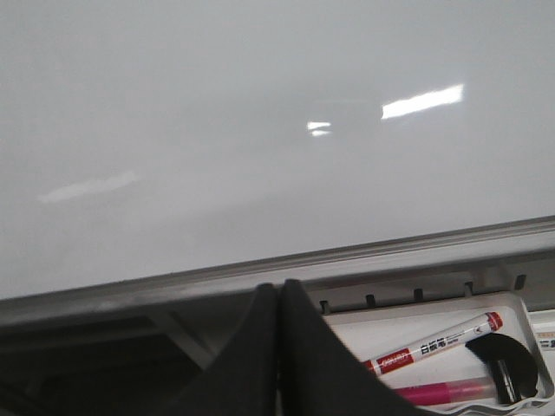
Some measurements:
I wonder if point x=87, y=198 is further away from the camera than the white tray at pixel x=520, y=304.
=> no
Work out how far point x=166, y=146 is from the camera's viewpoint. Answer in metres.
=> 0.260 m
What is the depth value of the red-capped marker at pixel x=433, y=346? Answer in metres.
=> 0.356 m
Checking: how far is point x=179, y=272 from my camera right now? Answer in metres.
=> 0.276 m
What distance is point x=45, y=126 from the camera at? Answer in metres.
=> 0.269 m
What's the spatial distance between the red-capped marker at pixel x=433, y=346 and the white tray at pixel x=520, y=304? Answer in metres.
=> 0.078 m
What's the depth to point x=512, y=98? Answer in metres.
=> 0.226 m
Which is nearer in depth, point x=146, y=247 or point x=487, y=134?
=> point x=487, y=134
